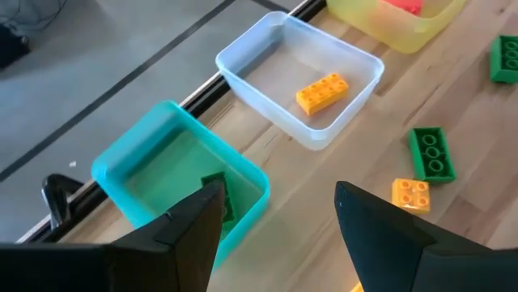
Operator: Which has less clearance from the photo's bottom edge, the green block seen at <434, 169> or the yellow brick seen at <324, 92>?
Robot: The green block.
Operator: If the yellow brick seen at <324, 92> is to end up where the green block seen at <434, 169> is now, must it go left or right in the camera view?
Robot: Right.
Operator: To shift the view from the green block seen at <434, 169> toward the yellow brick seen at <324, 92>, should the camera pan left or right?
Robot: Left.
